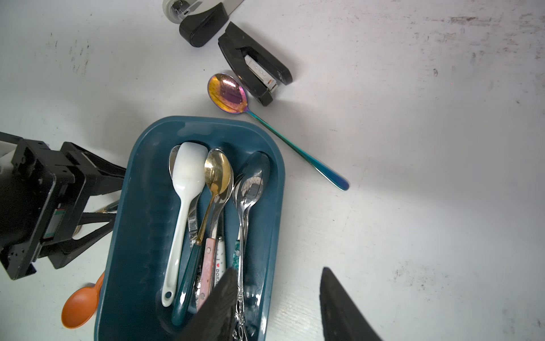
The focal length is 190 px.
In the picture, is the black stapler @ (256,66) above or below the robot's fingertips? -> above
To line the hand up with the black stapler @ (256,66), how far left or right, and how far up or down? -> left: 0.021 meters; up: 0.088 meters
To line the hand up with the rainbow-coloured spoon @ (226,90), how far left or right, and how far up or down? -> left: 0.059 meters; up: 0.064 meters
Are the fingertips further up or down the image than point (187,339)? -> up
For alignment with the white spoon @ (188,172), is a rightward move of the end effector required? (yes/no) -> no
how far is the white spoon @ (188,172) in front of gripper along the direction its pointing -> 0.139 meters
